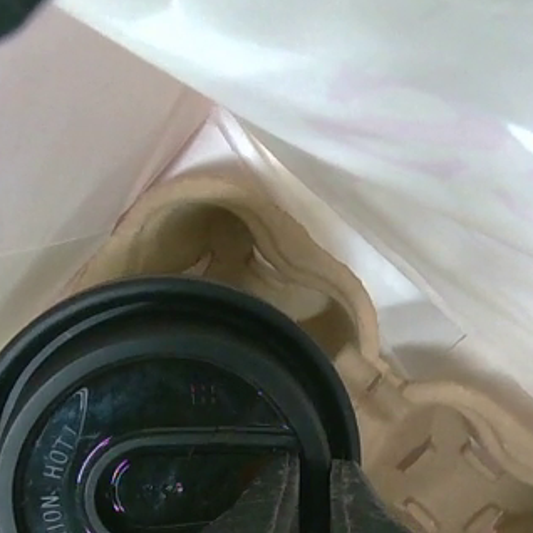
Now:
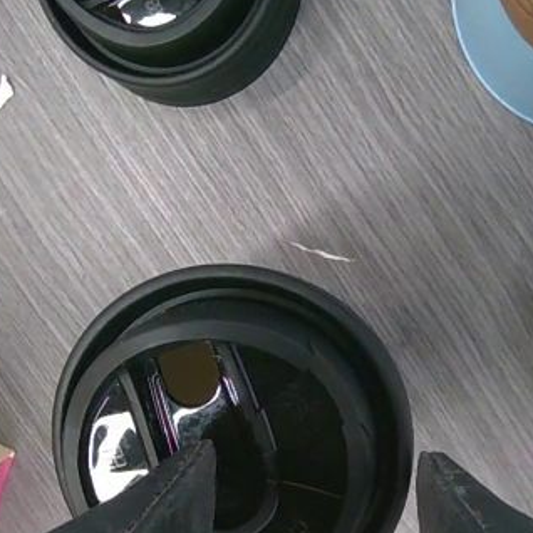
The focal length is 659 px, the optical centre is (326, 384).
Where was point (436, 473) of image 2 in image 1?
on the gripper
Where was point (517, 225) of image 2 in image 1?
out of view
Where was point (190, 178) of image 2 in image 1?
out of view
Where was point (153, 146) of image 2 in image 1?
out of view
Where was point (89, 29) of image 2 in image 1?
out of view
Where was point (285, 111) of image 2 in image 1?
out of view
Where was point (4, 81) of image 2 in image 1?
out of view
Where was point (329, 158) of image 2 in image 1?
out of view
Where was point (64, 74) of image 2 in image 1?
out of view
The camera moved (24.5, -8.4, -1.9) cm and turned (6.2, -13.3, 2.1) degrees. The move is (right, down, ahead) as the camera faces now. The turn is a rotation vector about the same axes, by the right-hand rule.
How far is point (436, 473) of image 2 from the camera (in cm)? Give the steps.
Same point in image 1: it moves with the camera, so can't triangulate
Depth by eye ≈ 12.3 cm
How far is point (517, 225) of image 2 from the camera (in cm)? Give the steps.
Same point in image 1: out of view, so can't triangulate
Depth by eye ≈ 24.5 cm
